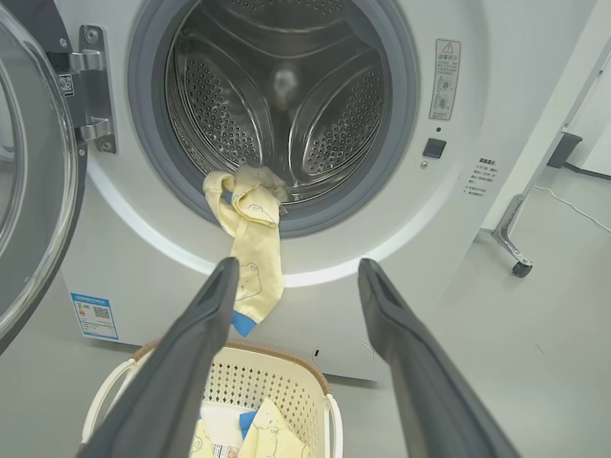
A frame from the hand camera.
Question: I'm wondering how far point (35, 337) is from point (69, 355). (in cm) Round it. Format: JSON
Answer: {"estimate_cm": 8}

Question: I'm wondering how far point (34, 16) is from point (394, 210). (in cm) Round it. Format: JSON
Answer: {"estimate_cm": 43}

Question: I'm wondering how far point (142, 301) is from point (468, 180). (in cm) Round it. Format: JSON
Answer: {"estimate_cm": 52}

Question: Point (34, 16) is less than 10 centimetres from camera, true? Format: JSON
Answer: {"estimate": false}

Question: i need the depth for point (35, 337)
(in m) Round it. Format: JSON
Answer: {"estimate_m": 0.57}

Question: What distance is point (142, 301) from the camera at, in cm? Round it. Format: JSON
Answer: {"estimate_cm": 51}

